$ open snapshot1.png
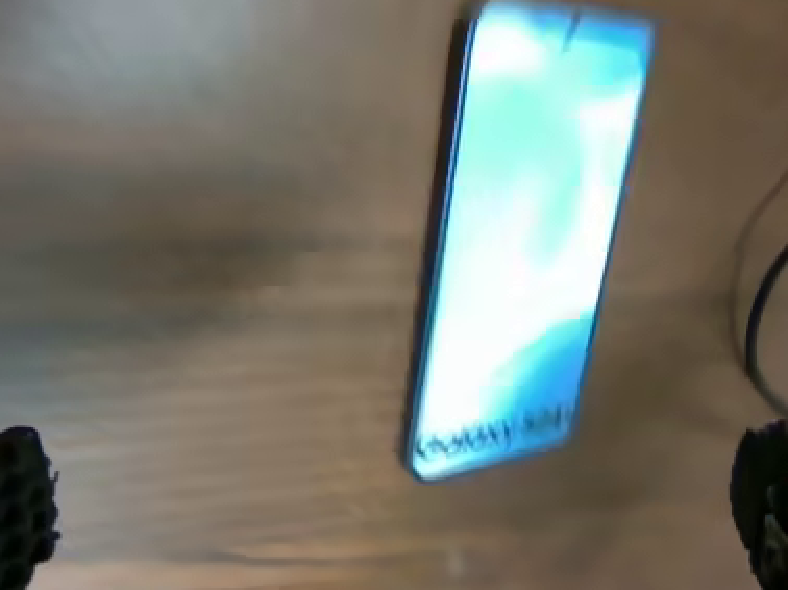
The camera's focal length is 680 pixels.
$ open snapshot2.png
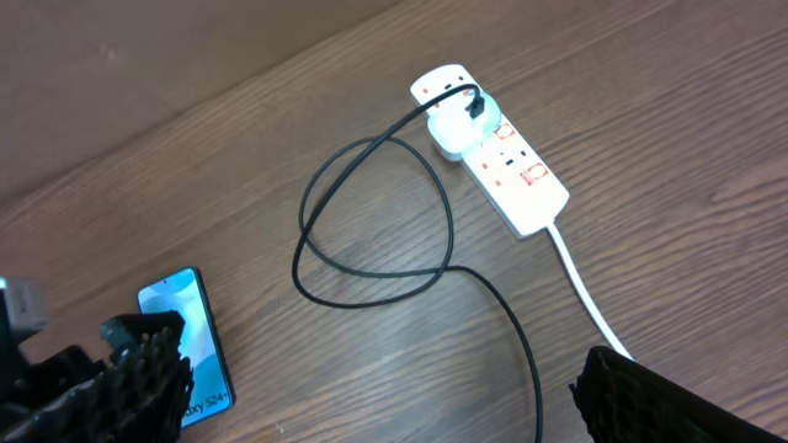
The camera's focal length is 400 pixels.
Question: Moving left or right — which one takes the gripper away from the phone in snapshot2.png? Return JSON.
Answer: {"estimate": "right"}

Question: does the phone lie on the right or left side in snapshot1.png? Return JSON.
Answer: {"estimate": "right"}

